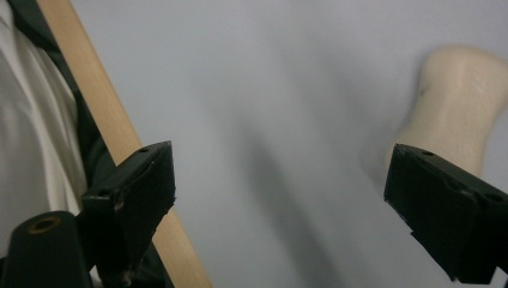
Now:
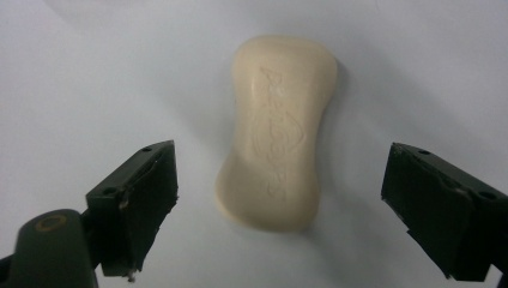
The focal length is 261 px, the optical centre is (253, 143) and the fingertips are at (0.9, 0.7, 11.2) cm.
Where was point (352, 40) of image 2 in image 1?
out of view
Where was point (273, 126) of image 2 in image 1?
[468, 112]
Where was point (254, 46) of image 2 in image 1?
[460, 49]
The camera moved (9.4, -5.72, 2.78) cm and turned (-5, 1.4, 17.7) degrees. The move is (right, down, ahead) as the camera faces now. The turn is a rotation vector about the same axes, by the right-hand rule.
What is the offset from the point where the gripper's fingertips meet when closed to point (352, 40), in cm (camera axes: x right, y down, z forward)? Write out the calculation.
Same point in image 1: out of view, so can't triangulate
Estimated depth ~ 14.4 cm
Right of the camera = (x - centre x) * depth / focal length = (352 - 253) * 14.4 / 261 = 5.5 cm
Down from the camera = (y - centre y) * depth / focal length = (40 - 143) * 14.4 / 261 = -5.7 cm
From the fingertips = (right, down, depth) - fingertips = (5.5, -5.7, 14.4) - (0.9, 0.7, 11.2) = (4.6, -6.4, 3.2) cm
Would closing now pinch that exact spot? no
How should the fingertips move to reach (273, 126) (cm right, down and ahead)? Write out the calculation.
Same point in image 1: (468, 112)
Lens distortion: small
With the camera's turn undone = (468, 112) rotated by (5, -1.4, -17.7) degrees = (440, 26)
Parallax in x = 440 - 273 = 167 px
Pixels from centre = 440 - 253 = 187 px
Depth = (focal length * move right - pixels from centre * move ahead) / parallax = (261 * 9.4 - 187 * 2.78) / 167 = (2453.4 - 519.86) / 167 = 1933.54 / 167 = 11.6 cm
Right of the camera = (x - centre x) * depth / focal length = (273 - 253) * 11.6 / 261 = 0.9 cm
Down from the camera = (y - centre y) * depth / focal length = (126 - 143) * 11.6 / 261 = -0.8 cm
From the fingertips = (right, down, depth) - fingertips = (0.9, -0.8, 11.6) - (0.9, 0.7, 11.2) = (0.0, -1.5, 0.4) cm
Would closing now pinch that exact spot? maybe
